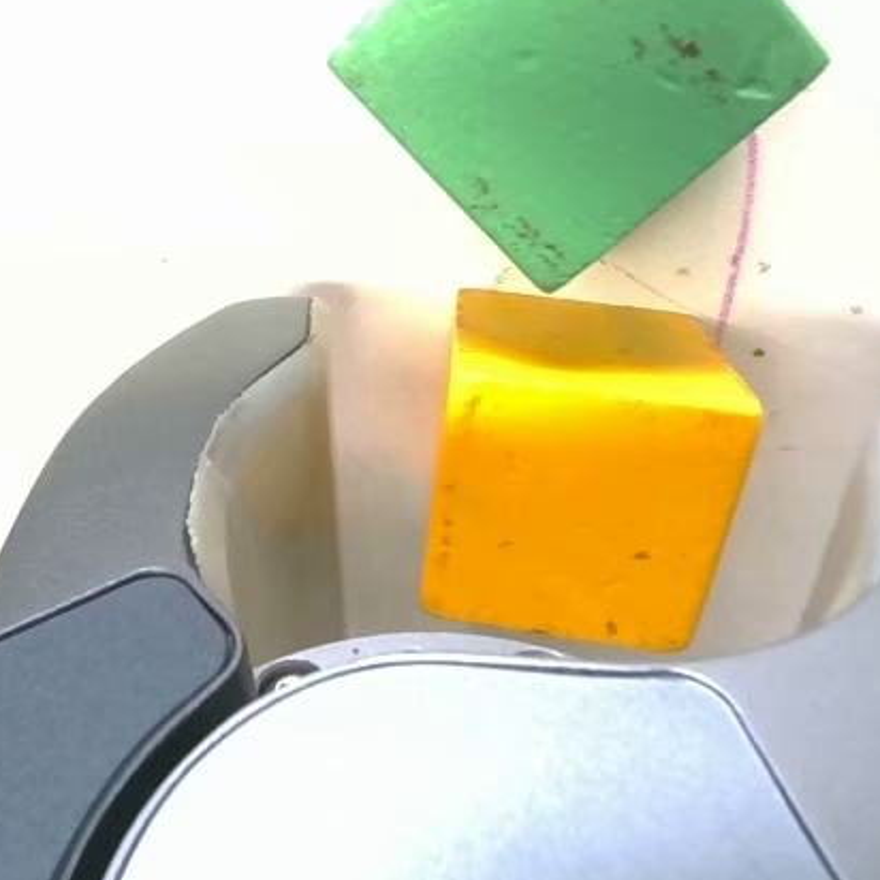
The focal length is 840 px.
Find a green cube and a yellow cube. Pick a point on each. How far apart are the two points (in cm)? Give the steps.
Green cube: pixel (586, 41), depth ~ 9.3 cm
Yellow cube: pixel (599, 436), depth ~ 11.1 cm
Difference in the image plane ~ 4.6 cm
Depth difference = 11.1 - 9.3 = 1.8 cm
Straight-line distance = sqrt(difference in the image plane**2 + depth difference**2) = sqrt(4.6**2 + 1.8**2) = 4.9 cm
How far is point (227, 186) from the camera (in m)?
0.146
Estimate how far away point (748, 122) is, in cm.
9.3
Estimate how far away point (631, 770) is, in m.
0.053
